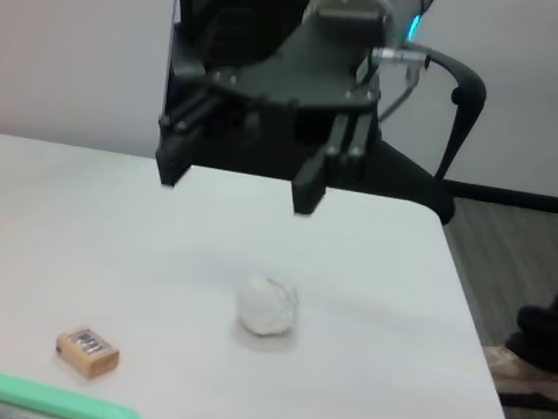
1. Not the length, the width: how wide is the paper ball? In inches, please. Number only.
1.6
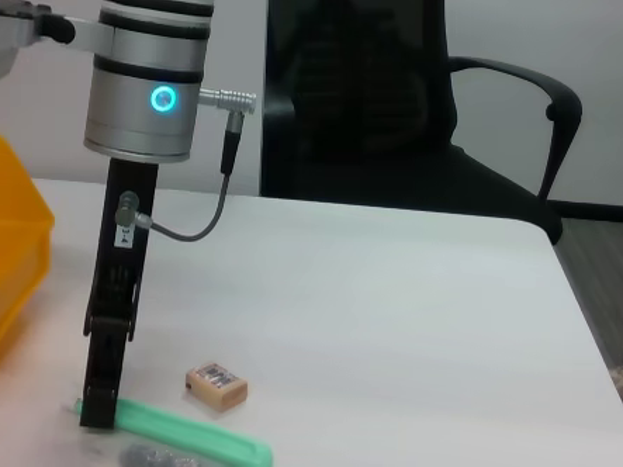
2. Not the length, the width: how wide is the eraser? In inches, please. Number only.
0.9
